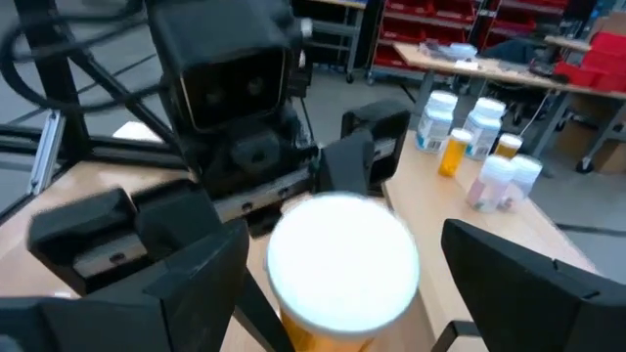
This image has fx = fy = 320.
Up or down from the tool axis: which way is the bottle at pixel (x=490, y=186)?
down

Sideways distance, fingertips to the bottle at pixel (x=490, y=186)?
right by 19.5cm

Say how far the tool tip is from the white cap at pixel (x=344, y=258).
1.5cm

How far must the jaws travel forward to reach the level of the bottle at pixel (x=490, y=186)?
24.5cm

